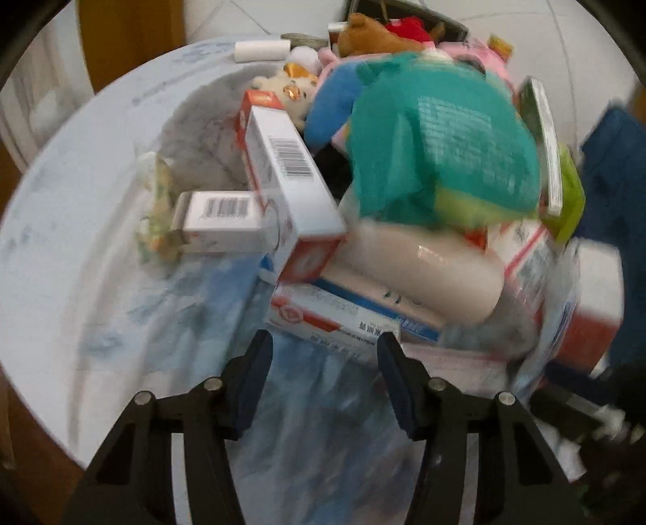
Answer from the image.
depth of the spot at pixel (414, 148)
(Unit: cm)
7.5 centimetres

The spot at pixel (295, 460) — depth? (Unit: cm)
11.8 centimetres

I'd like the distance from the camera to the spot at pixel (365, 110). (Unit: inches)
3.4 inches

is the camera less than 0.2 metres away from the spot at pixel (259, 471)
yes

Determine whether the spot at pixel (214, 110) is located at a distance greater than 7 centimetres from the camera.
yes

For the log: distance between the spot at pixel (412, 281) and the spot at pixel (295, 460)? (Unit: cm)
12.5 centimetres

